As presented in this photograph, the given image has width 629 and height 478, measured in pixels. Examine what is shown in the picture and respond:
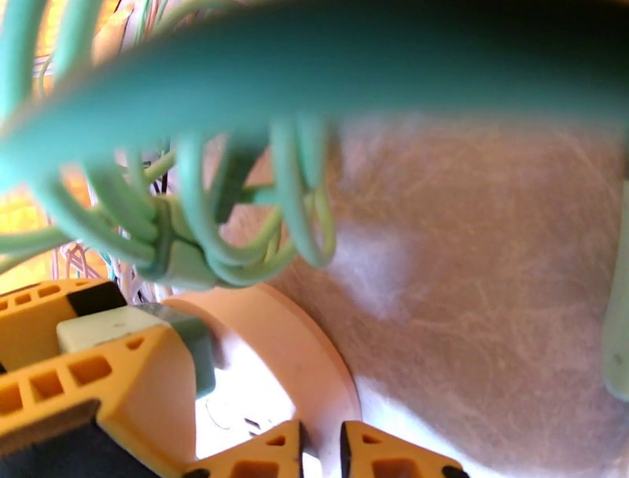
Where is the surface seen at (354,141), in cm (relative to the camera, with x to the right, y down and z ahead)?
(0.7, -2.8, 7.7)

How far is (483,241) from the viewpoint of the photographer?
61 millimetres

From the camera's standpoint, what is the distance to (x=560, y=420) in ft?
0.174

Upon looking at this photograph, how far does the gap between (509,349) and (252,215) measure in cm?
9.3

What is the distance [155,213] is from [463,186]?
62 millimetres

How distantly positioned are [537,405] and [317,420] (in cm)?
6.1

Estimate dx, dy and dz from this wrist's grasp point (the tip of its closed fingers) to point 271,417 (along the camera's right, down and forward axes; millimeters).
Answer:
(-19, 2, 4)

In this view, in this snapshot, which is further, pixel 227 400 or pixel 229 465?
pixel 227 400

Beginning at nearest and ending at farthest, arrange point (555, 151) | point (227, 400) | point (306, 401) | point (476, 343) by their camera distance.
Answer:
point (555, 151)
point (476, 343)
point (306, 401)
point (227, 400)

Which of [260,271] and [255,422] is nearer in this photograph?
[260,271]

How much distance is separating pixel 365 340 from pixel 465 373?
3.0 centimetres

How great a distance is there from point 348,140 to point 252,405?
0.277 feet

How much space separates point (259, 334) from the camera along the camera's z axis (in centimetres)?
9.2

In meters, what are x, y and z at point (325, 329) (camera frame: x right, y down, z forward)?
(0.000, 0.023, 0.101)

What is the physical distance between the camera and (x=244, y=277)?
7.3cm

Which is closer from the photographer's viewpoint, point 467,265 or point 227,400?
point 467,265

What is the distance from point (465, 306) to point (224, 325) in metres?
0.066

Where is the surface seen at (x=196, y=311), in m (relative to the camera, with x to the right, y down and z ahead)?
(-0.040, 0.017, 0.097)

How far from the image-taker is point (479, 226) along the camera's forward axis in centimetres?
6.1

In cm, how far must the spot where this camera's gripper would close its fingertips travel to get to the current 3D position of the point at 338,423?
0.5

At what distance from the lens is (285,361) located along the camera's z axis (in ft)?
0.295

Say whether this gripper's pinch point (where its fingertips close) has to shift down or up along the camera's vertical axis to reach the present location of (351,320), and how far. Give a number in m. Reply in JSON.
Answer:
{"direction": "up", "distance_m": 0.031}

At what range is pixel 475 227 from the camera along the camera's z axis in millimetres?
62

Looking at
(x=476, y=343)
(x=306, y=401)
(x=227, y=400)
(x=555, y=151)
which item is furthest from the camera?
(x=227, y=400)

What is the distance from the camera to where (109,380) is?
5.1 centimetres

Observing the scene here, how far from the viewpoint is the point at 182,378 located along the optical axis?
73 mm

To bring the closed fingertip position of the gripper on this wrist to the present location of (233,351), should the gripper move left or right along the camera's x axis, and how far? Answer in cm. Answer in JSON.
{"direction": "left", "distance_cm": 3.0}
